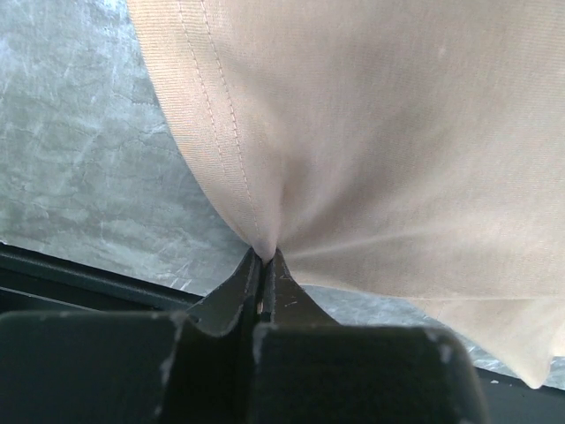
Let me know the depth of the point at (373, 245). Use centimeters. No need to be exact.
14 cm.
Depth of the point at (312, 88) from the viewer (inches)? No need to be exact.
4 in.
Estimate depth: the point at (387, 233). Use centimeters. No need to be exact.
13 cm.
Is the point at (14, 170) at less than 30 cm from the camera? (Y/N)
Y.
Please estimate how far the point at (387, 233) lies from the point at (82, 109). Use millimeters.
116 mm.
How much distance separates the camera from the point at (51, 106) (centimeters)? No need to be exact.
11 cm.
